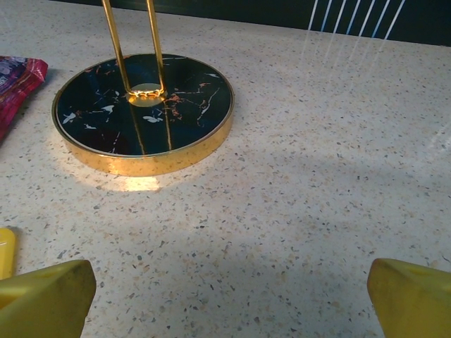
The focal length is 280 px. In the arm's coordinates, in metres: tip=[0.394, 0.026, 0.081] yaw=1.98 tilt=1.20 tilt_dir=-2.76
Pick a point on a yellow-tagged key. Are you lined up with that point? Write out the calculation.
Yellow-tagged key: at (7, 235)
Going straight down, the gripper lands at: (221, 327)
Offset right in the picture ≈ -0.134 m
Offset up in the picture ≈ 0.047 m
Picture right, in the arm's axes = (cos(yaw), sin(yaw)) = (cos(1.98), sin(1.98)) = (-0.398, 0.917)
Picture up, in the arm's axes = (-sin(yaw), cos(yaw)) = (-0.917, -0.398)
Move = offset right × picture right + offset up × picture up = -0.134 × (-0.398, 0.917) + 0.047 × (-0.917, -0.398) = (0.010, -0.142) m
New position = tip + move = (0.394, 0.026) + (0.010, -0.142) = (0.404, -0.116) m
Distance to move = √(0.010² + (-0.142)²) = 0.142 m
Lined up (within 0.02 m)? 0.142 ≥ 0.02, so no
